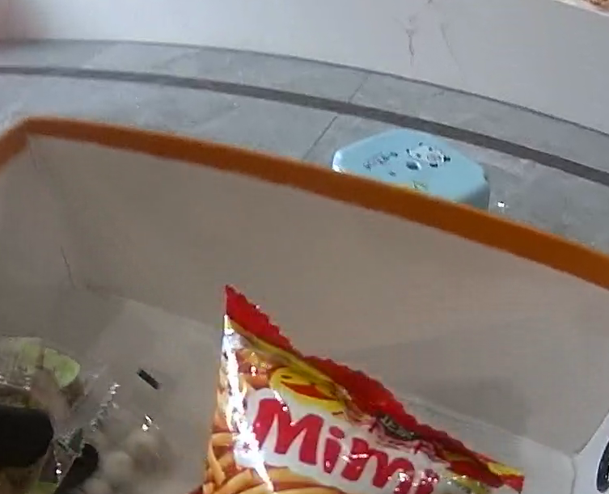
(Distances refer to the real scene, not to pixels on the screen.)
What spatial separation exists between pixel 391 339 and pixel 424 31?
4.239 feet

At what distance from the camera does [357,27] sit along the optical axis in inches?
56.93

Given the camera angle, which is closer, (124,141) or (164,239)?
(124,141)

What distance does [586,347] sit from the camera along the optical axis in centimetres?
21.1

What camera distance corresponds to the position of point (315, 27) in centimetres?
148.3

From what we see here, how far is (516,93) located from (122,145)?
4.342 ft

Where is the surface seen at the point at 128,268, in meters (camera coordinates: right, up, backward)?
(-0.090, -0.009, -0.303)

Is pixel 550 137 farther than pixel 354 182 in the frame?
Yes

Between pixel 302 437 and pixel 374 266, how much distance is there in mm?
129

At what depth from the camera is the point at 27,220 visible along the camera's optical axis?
282 mm

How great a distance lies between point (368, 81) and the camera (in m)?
1.47

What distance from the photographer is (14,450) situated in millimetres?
160

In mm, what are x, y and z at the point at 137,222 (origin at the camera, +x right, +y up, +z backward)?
(-77, 13, -277)

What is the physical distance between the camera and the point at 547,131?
4.356ft

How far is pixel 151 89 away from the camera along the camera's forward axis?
1.46 m

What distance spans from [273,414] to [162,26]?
5.601 feet

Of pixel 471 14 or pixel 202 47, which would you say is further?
pixel 202 47

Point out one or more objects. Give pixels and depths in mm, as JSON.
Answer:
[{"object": "red Mimi bag", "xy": [326, 479], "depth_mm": 106}]
